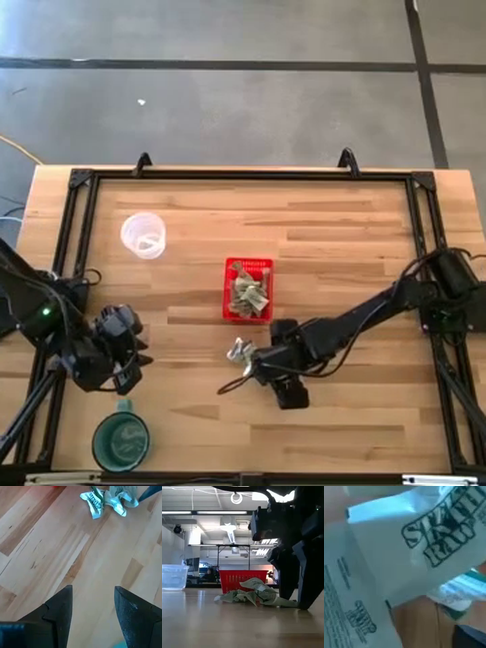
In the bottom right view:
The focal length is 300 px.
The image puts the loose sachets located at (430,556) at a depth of 0.086 m.
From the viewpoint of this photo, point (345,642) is 0.103 m away.
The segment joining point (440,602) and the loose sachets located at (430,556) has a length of 0.025 m.
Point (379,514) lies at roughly 0.083 m from the camera.
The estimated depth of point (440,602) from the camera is 0.105 m.
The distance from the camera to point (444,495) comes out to 0.083 m.
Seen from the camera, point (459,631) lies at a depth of 0.108 m.
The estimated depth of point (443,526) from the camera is 0.084 m.
